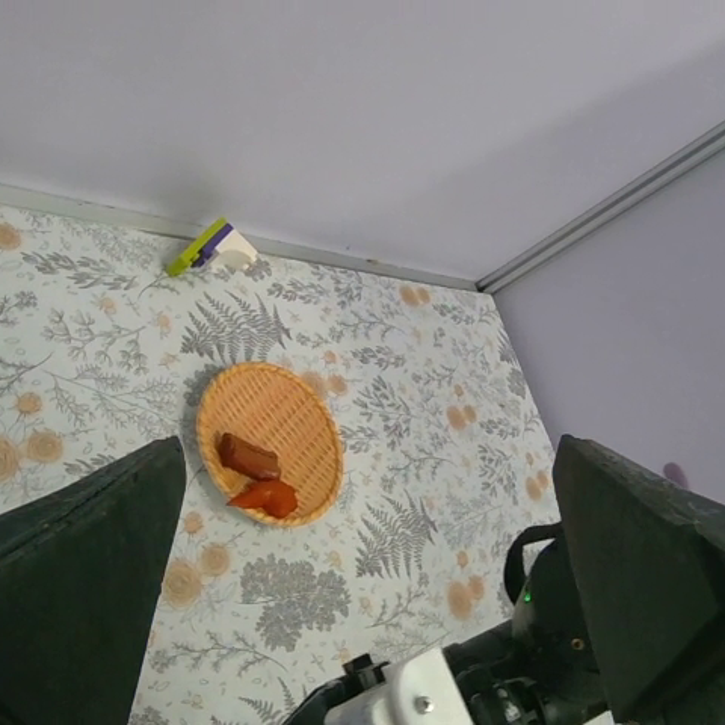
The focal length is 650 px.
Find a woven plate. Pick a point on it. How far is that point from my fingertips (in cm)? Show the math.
Where the fingertips would meet: pixel (371, 451), depth ≈ 14.9 cm
Woven plate: pixel (259, 407), depth ≈ 68.8 cm
Forward = object depth - fingertip depth = 68.8 - 14.9 = 53.9 cm
Right of the fingertips ≈ -12.7 cm
Down from the fingertips ≈ 2.1 cm
Straight-line distance = √(forward² + right² + down²) = √(53.9² + (-12.7)² + 2.1²) = 55.4 cm
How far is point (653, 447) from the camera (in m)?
1.022
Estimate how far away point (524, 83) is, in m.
0.725
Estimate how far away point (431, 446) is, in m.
0.881
